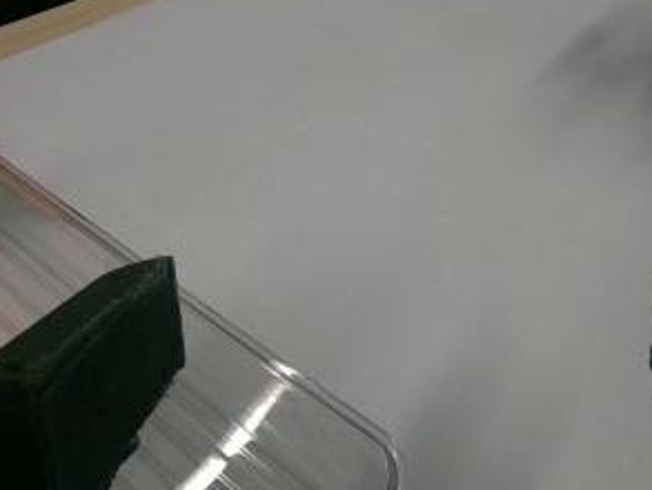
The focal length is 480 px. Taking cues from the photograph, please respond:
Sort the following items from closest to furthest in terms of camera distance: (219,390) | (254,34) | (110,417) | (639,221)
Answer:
1. (110,417)
2. (219,390)
3. (639,221)
4. (254,34)

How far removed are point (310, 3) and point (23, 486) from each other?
413 mm

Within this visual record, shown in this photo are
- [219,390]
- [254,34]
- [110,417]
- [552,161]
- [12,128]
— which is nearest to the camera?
[110,417]

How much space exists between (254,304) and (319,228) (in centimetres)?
5.0

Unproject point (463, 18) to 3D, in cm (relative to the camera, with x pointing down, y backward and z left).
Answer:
(-18.5, -38.3, -11.3)

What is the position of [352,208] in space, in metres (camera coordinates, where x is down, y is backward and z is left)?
(-0.018, -0.241, -0.014)

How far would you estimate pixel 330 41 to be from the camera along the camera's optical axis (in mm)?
358

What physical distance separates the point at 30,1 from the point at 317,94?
201.4 cm

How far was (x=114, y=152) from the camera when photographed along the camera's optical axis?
273 mm

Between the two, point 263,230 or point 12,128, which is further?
point 12,128

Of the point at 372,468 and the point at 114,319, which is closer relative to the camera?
the point at 114,319

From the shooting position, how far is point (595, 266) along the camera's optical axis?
212 millimetres

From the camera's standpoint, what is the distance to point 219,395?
17.9 centimetres

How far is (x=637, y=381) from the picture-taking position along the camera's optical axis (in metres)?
0.175

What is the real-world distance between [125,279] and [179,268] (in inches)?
5.72

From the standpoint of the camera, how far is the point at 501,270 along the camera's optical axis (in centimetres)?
21.2

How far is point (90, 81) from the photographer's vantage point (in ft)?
1.064

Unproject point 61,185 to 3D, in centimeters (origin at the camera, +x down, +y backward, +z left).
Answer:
(-3.0, -25.7, 13.3)

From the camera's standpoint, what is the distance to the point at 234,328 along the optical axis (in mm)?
195

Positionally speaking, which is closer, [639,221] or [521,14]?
[639,221]

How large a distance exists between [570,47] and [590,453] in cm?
31.1

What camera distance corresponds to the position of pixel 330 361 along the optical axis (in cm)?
18.6

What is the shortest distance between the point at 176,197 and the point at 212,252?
0.044 metres
